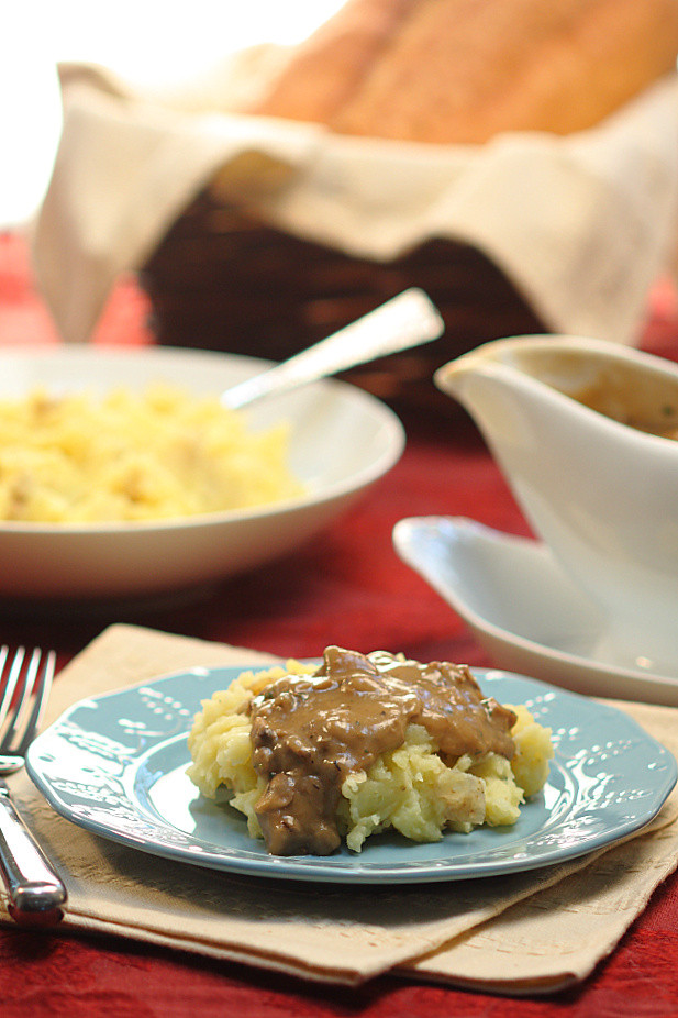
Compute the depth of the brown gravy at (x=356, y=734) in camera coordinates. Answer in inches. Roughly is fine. The camera is 18 inches from the brown gravy at (x=356, y=734).
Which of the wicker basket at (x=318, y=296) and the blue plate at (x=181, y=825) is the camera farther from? The wicker basket.
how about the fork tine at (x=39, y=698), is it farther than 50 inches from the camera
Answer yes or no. no
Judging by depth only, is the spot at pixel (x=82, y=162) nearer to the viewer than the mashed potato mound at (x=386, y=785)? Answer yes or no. no
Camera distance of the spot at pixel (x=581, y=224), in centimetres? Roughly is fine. The camera is 96 centimetres from the spot at pixel (x=581, y=224).
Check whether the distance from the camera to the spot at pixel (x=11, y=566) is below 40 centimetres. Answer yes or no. no
